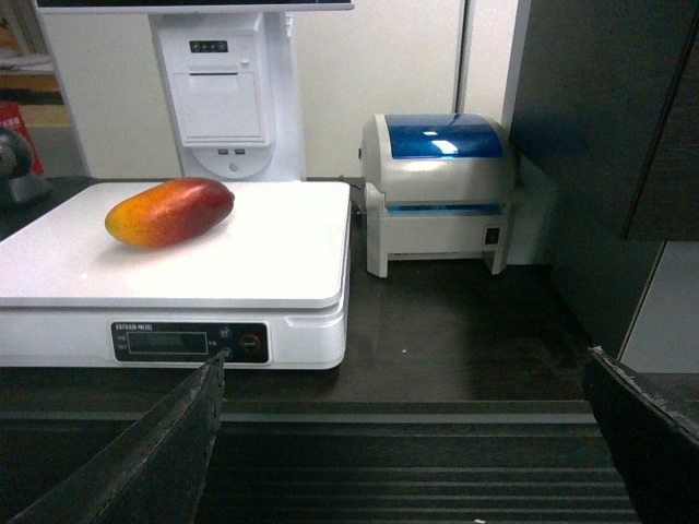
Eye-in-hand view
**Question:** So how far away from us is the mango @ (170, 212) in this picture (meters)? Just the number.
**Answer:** 0.404

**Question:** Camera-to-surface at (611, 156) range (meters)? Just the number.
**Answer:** 0.286

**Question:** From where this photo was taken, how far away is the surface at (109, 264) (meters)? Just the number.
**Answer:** 0.400

